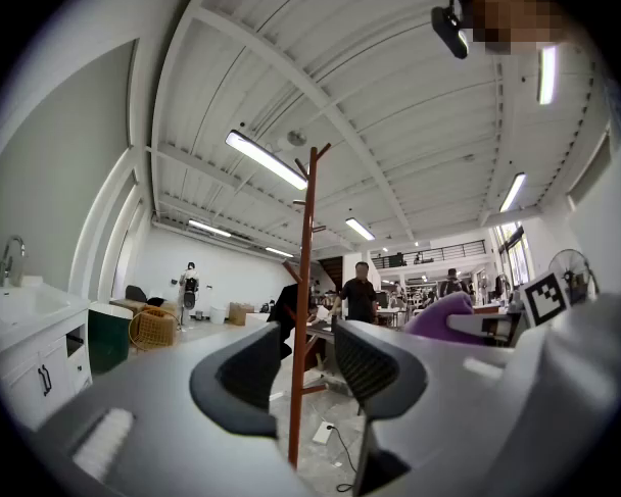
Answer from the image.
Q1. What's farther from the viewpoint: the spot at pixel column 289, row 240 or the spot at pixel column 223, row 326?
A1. The spot at pixel column 289, row 240.

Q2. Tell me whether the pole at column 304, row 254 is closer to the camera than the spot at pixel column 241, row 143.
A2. Yes.

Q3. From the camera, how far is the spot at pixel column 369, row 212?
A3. It's about 3.11 metres away.

